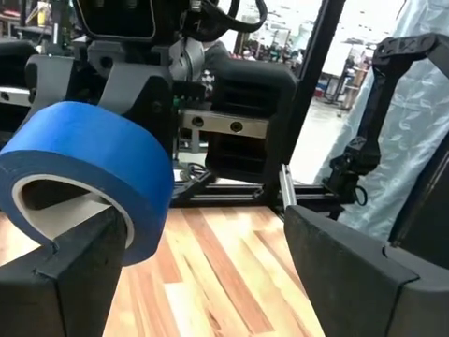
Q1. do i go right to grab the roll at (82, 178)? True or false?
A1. False.

